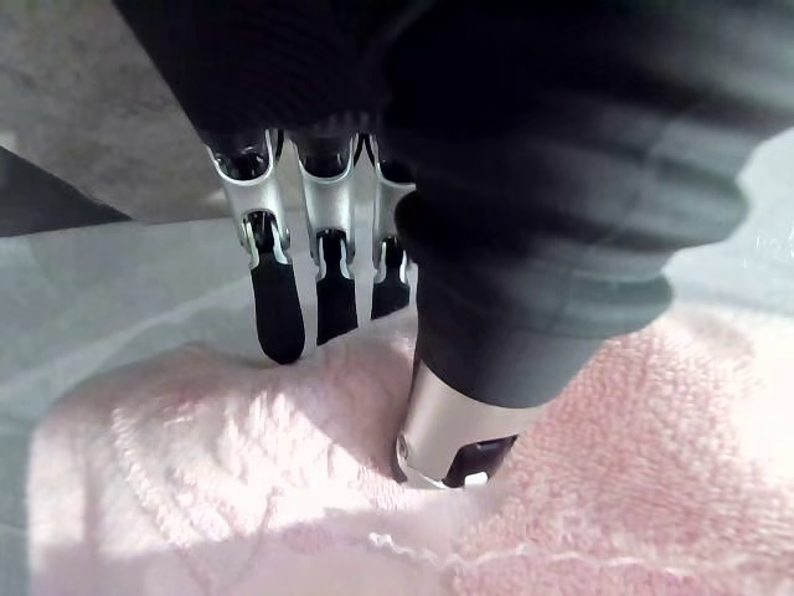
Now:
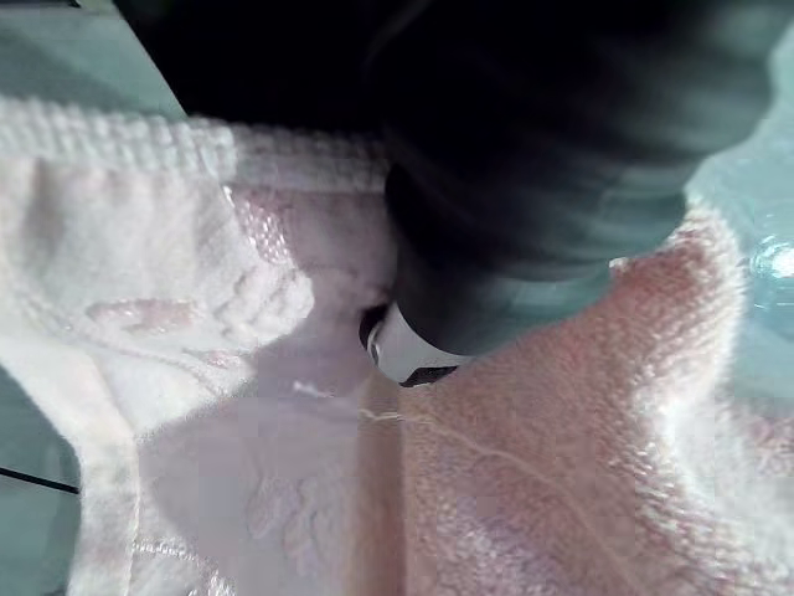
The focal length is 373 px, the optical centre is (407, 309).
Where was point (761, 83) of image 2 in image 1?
on the gripper
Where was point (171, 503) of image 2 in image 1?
out of view
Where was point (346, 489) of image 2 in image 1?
out of view
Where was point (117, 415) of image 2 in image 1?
out of view
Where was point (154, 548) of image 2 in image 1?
out of view
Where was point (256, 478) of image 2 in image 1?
out of view
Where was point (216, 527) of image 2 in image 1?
out of view
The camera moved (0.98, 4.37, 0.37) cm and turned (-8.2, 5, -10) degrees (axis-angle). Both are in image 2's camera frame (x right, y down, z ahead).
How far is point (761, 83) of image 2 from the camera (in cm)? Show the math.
Same point in image 1: it moves with the camera, so can't triangulate
Estimated depth ≈ 4.8 cm
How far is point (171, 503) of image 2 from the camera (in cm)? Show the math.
Same point in image 1: out of view, so can't triangulate
Estimated depth ≈ 16.2 cm
